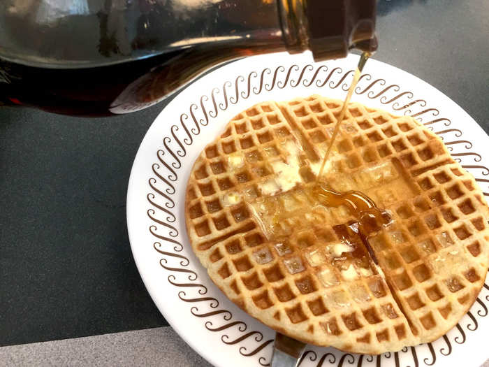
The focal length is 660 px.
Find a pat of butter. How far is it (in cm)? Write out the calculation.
Pixel: (287, 173)
Opposite edges: (286, 190), (288, 156)
Size in pixels = √((288 - 286)² + (190 - 156)²) = 34 px
Physical size ≈ 2.2 cm
Depth = focal length · physical size / size in pixels = 660 · 2.2 / 34 = 42.7 cm
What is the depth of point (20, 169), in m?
0.47
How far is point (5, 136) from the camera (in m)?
0.48
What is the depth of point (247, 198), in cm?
43.1
